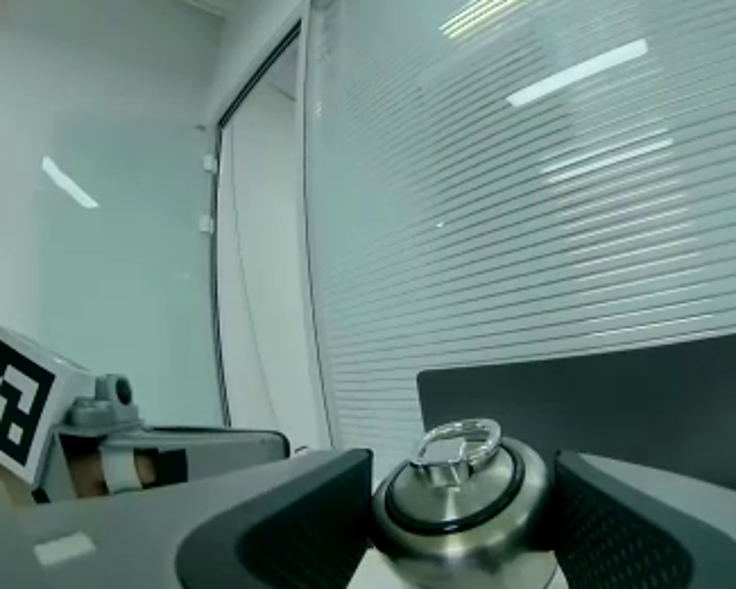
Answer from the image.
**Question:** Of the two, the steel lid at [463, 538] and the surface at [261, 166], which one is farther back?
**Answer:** the surface at [261, 166]

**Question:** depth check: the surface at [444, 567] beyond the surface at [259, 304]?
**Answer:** no

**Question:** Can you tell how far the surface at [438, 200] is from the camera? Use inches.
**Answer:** about 24.5in

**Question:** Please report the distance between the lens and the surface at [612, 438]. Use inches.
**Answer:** about 13.7in

